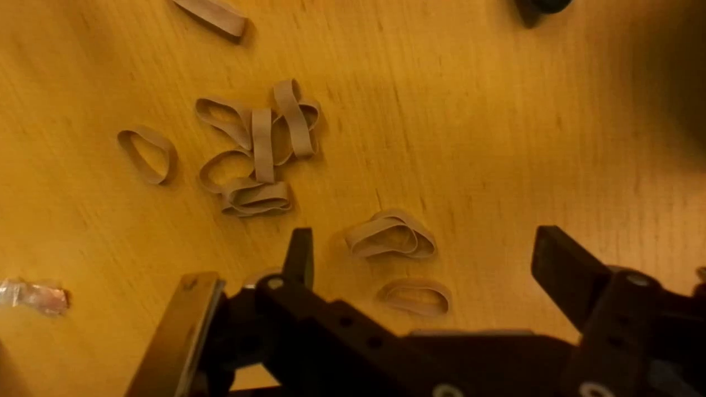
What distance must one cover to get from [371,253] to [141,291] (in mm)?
235

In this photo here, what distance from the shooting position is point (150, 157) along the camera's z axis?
1.068ft

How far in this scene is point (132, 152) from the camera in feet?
1.066

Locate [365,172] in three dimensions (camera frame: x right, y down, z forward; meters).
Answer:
(0.009, -0.019, 0.302)

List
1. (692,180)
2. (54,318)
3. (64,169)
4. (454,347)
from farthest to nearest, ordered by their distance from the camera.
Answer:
(54,318), (64,169), (692,180), (454,347)

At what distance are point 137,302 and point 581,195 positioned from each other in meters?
0.400

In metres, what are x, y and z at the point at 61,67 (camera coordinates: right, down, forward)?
(-0.217, -0.098, 0.305)

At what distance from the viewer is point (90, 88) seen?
309 millimetres

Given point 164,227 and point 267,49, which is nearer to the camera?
point 267,49

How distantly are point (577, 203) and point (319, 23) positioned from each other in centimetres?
21.5

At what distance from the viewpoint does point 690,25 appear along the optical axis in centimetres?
23.3

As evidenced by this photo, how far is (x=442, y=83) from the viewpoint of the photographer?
10.52 inches

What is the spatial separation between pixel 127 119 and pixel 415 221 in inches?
9.22

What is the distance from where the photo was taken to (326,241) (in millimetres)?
332

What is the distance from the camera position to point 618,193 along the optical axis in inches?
10.99

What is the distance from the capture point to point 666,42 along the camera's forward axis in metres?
0.239

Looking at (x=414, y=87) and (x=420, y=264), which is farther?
(x=420, y=264)

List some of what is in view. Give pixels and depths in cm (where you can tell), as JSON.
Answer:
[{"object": "lone rubber band", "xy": [155, 138]}, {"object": "table", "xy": [486, 138], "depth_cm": 27.7}]
